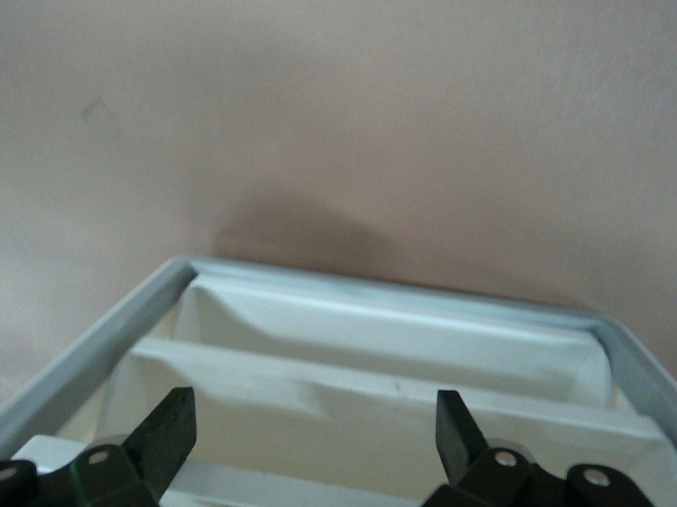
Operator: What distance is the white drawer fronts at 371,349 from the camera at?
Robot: 26.1cm.
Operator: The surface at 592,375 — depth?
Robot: 23.8cm.
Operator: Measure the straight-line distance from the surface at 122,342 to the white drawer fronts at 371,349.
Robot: 14.2cm.
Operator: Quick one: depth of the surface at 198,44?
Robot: 22.4cm.
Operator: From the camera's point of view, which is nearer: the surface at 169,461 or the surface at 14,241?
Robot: The surface at 169,461.
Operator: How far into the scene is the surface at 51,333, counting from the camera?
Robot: 33.8cm.
